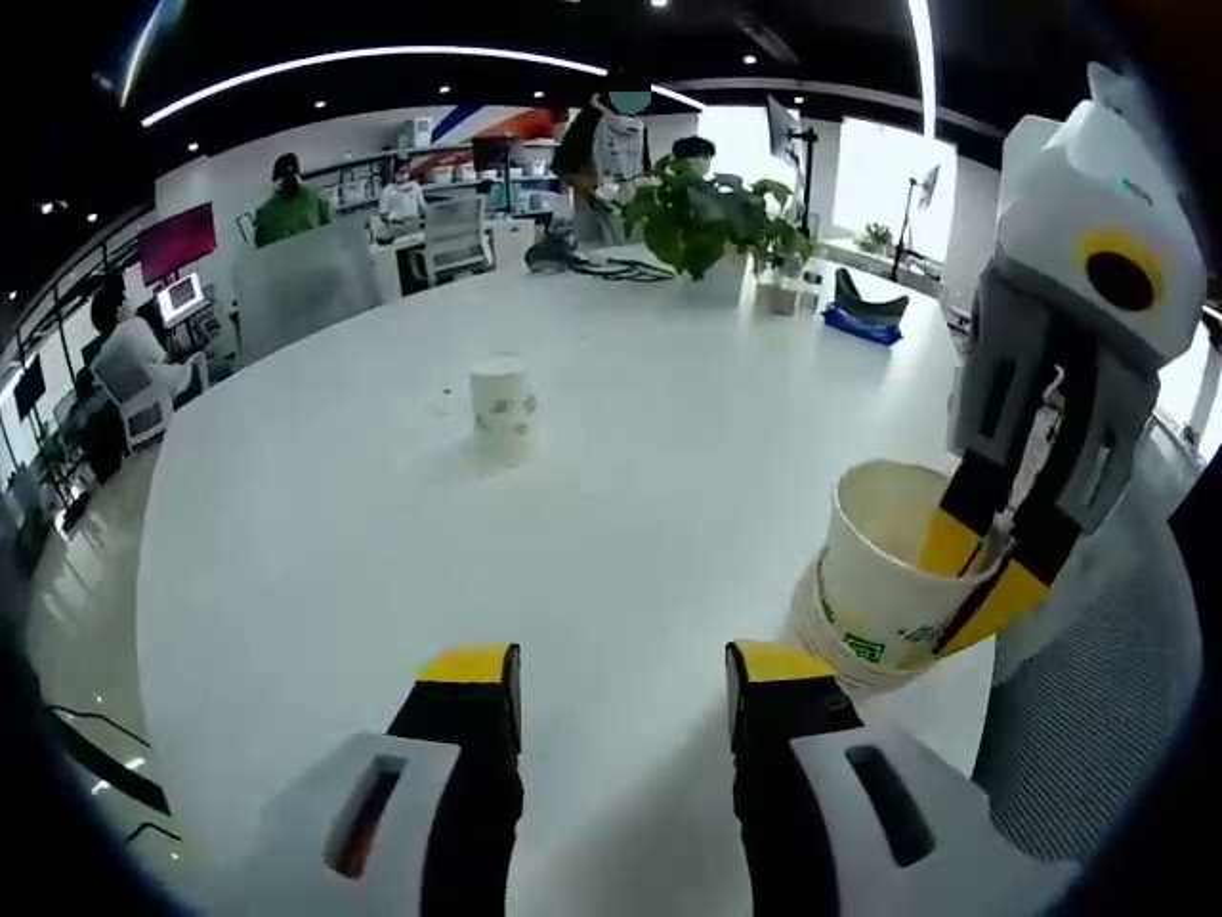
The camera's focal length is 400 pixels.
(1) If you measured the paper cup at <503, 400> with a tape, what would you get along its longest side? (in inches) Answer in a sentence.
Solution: The object referred to as the paper cup at <503, 400> is roughly 3.7 inches long.
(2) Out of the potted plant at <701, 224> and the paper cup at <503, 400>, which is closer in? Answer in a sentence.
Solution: Out of the potted plant at <701, 224> and the paper cup at <503, 400>, closest to the camera is the paper cup.
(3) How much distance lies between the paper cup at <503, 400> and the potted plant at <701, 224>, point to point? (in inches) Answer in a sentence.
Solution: A straight line from the paper cup at <503, 400> to the potted plant at <701, 224> would be 21.7 inches long.
